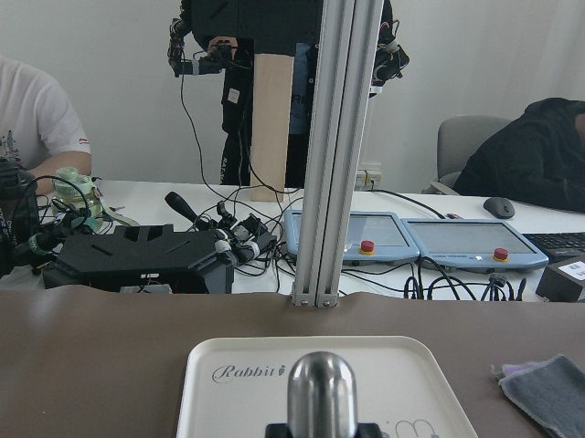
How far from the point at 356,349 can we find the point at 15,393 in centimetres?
39.5

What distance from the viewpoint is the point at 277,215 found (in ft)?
3.701

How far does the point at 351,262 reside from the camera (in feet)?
3.025

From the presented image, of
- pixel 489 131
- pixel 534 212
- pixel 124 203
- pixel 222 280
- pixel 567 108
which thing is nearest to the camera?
pixel 222 280

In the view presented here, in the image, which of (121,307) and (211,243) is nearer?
(121,307)

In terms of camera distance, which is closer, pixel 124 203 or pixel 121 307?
pixel 121 307

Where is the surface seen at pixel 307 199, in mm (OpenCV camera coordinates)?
(19, -29, 556)

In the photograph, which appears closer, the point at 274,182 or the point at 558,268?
the point at 558,268

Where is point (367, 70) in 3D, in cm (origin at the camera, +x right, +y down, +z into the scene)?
(8.5, -17.1, 48.0)

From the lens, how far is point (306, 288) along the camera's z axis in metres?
0.614

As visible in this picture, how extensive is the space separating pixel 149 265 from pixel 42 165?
0.727 metres

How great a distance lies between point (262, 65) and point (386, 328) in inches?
28.58

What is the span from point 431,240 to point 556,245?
0.331 m

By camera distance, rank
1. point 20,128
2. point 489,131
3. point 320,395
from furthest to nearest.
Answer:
point 489,131 → point 20,128 → point 320,395

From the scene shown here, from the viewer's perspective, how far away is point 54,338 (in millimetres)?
531

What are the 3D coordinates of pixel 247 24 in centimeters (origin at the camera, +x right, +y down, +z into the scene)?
(-10.7, -46.4, 99.6)

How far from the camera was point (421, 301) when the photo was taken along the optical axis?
26.07 inches

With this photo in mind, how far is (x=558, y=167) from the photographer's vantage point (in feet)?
4.590

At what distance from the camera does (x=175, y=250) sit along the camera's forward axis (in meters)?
0.702

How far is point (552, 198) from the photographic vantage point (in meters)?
1.328

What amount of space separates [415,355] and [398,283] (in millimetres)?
338

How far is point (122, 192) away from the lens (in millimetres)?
1199

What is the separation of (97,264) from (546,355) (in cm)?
65.7
